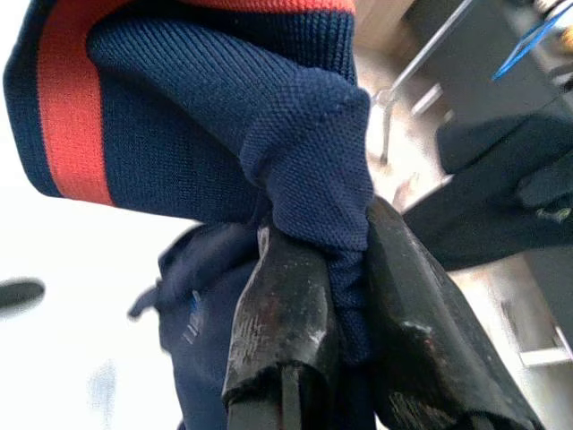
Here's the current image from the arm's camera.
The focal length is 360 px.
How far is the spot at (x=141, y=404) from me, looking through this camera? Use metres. 0.753 m
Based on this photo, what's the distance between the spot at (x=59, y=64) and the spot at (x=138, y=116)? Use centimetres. 2.1 cm
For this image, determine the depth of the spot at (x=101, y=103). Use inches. 3.6 in
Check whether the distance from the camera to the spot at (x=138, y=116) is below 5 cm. no
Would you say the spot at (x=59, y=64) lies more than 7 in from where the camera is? no
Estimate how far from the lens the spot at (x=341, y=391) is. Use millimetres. 61 mm
